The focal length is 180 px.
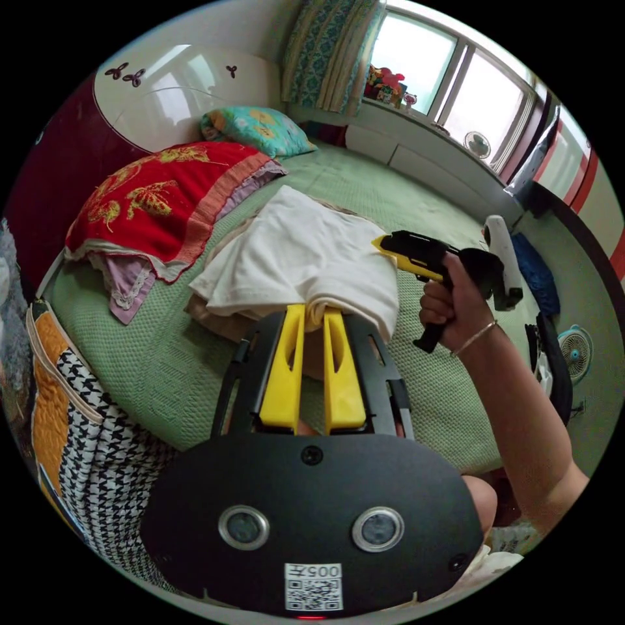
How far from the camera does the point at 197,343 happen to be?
0.828 feet

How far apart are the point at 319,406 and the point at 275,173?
76.2 centimetres

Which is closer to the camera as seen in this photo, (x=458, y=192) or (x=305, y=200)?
(x=305, y=200)

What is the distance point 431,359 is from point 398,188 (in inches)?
41.55

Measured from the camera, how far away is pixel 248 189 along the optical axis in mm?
484

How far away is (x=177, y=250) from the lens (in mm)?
314

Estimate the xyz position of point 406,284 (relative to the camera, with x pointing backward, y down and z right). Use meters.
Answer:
(-0.414, -0.075, 0.220)

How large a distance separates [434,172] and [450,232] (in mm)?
1116

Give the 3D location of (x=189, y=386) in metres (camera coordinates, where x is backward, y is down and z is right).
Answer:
(-0.222, 0.106, -0.189)

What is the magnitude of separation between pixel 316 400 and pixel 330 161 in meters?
1.210

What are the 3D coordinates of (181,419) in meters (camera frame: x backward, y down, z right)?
(-0.201, 0.155, -0.200)

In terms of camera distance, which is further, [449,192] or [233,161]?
[449,192]

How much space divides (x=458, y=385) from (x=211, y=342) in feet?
1.666

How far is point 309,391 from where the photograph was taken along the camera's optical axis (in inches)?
10.64

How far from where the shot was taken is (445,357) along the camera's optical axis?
350mm

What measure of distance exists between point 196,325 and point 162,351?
0.073 metres

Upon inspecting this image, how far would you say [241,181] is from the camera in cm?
44.7

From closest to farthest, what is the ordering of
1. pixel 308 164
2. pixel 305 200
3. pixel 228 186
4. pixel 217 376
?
1. pixel 217 376
2. pixel 305 200
3. pixel 228 186
4. pixel 308 164

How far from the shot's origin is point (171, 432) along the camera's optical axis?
195 millimetres

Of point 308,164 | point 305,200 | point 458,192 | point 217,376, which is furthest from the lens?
point 458,192

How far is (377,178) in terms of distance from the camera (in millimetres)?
890

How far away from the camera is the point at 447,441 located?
260mm

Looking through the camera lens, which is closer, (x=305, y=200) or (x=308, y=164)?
(x=305, y=200)
